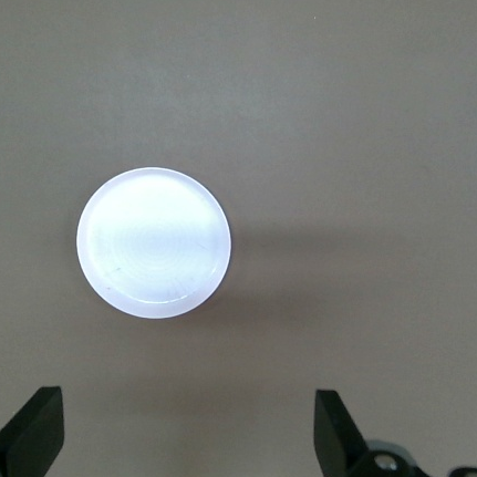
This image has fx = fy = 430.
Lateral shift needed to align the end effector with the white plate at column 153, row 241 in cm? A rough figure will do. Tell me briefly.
Maybe 7 cm left.

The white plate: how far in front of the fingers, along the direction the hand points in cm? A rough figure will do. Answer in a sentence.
I'd say 37 cm.

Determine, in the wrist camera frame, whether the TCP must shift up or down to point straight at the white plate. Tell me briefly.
Up.

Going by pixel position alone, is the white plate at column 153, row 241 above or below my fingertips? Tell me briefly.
In the image, the white plate at column 153, row 241 is above the fingertips.

